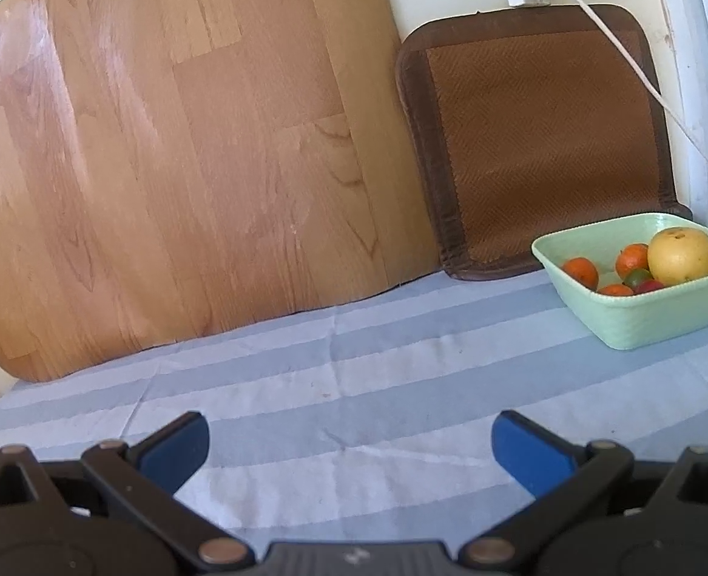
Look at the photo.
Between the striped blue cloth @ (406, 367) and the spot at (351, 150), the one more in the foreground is the striped blue cloth @ (406, 367).
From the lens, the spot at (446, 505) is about 0.228 m away.
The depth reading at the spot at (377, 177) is 0.524 m.
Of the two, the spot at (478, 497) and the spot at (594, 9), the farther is the spot at (594, 9).
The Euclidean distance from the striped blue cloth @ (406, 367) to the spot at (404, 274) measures 0.212 m.
